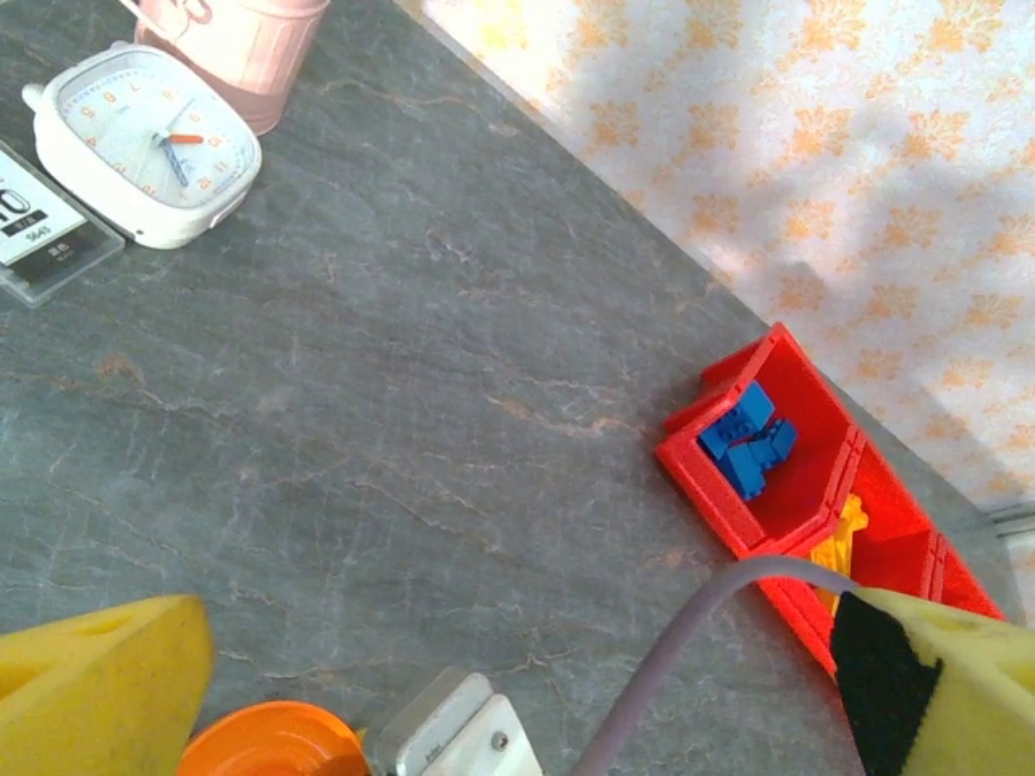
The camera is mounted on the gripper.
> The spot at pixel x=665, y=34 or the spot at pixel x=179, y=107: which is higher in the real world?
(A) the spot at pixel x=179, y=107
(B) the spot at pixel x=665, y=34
B
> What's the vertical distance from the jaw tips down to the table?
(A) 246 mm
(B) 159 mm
A
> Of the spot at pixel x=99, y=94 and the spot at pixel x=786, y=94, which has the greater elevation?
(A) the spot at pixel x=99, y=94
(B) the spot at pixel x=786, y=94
B
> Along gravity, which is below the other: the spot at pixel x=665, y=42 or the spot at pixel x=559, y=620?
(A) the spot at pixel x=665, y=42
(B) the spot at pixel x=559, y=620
B
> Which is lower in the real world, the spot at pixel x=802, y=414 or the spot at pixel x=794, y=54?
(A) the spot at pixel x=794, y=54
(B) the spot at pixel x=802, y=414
B
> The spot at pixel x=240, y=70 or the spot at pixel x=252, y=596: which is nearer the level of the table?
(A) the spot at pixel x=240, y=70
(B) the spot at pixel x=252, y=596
B
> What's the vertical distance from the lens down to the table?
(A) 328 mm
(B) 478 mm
A
